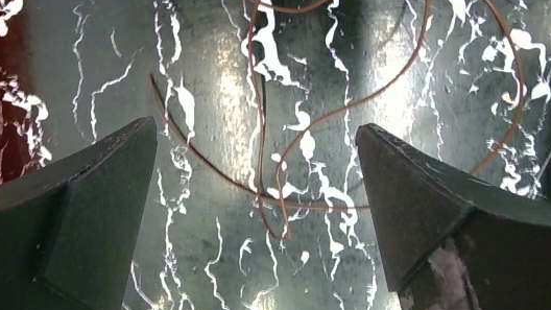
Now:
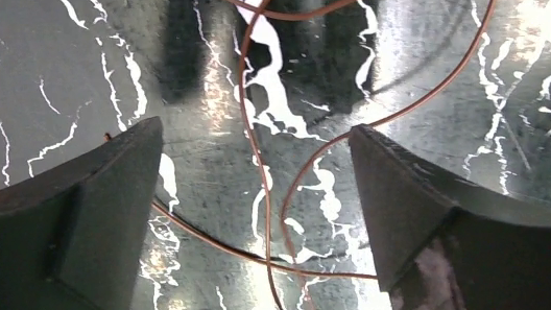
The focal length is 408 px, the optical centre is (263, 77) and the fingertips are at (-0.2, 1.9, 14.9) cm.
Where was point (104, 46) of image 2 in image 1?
[158, 8]
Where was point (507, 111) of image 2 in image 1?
[435, 71]
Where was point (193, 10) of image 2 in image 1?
out of view
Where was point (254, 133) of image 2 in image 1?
[253, 79]
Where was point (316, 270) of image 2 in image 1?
[296, 206]
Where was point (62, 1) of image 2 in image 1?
out of view
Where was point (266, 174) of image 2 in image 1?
[260, 114]
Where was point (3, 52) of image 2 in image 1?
[92, 9]
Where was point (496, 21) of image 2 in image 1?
[420, 2]
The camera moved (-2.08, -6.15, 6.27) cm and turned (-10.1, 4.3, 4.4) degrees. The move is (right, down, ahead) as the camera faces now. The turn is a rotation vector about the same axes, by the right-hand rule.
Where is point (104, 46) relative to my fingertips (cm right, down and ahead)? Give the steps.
Match in image 1: (158, 8)
Lens distortion: small
Corrected for the turn = (158, 8) rotated by (10.1, -4.3, -4.4) degrees = (111, -61)
Parallax in y = -61 - 46 = -107 px
Pixels from centre = -61 - 77 = -138 px
Depth = (focal length · move down - pixels from centre · move ahead) / parallax = (408 · (-6.15) - (-138) · 6.27) / (-107) = (-2509.2 - (-865.26)) / (-107) = -1643.94 / (-107) = 15.4 cm
Right of the camera = (x - centre x) · depth / focal length = (104 - 263) · 15.4 / 408 = -6.0 cm
Down from the camera = (y - centre y) · depth / focal length = (46 - 77) · 15.4 / 408 = -1.2 cm
Offset = (right, down, depth) - fingertips = (-6.0, -1.2, 15.4) - (-0.2, 1.9, 14.9) = (-5.8, -3.1, 0.5) cm
Is that point where the fingertips would close? no
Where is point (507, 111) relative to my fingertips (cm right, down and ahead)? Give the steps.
Match in image 1: (435, 71)
Lens distortion: small
Corrected for the turn = (435, 71) rotated by (10.1, -4.3, -4.4) degrees = (399, -13)
Parallax in y = -13 - 111 = -124 px
Pixels from centre = -13 - 77 = -90 px
Depth = (focal length · move down - pixels from centre · move ahead) / parallax = (408 · (-6.15) - (-90) · 6.27) / (-124) = (-2509.2 - (-564.3)) / (-124) = -1944.9 / (-124) = 15.7 cm
Right of the camera = (x - centre x) · depth / focal length = (507 - 263) · 15.7 / 408 = 9.4 cm
Down from the camera = (y - centre y) · depth / focal length = (111 - 77) · 15.7 / 408 = 1.3 cm
Offset = (right, down, depth) - fingertips = (9.4, 1.3, 15.7) - (-0.2, 1.9, 14.9) = (9.6, -0.6, 0.8) cm
Is that point where the fingertips would close? no
